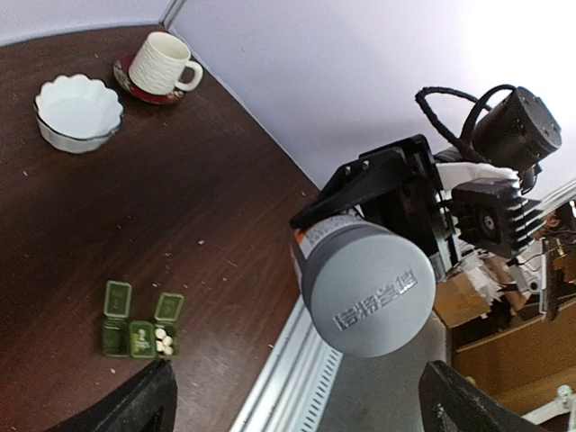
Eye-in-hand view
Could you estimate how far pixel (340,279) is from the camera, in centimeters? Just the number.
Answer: 10.6
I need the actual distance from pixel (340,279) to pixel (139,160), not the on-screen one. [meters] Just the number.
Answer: 0.421
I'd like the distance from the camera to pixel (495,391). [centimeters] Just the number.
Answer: 195.3
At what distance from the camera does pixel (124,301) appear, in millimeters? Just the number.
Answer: 286
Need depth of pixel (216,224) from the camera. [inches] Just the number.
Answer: 18.4
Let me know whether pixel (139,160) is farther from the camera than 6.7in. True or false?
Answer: true
